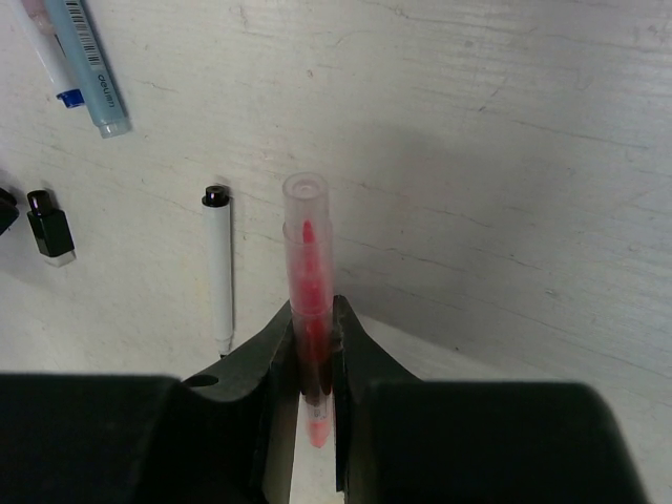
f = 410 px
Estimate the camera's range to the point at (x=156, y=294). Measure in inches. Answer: 8.1 in.
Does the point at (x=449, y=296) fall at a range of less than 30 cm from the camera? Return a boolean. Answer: True
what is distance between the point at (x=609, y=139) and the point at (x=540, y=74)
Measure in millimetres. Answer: 22 mm.
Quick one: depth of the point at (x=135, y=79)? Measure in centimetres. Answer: 14.9 cm.
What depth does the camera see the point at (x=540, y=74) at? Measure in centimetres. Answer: 9.6 cm.
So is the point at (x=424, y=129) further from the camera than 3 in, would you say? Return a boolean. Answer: True
